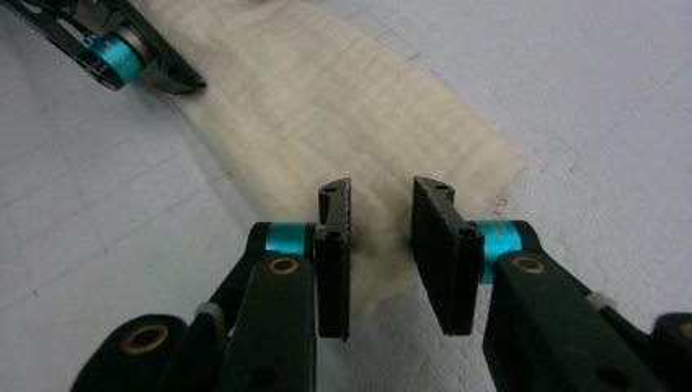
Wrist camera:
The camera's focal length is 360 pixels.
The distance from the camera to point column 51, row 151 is 14 centimetres.
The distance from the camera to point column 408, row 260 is 10 centimetres.
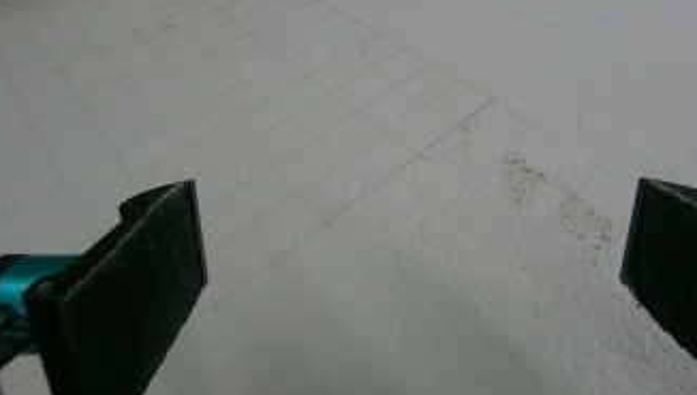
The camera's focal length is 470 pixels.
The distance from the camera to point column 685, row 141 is 18 centimetres.
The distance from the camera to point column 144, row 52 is 27 centimetres.
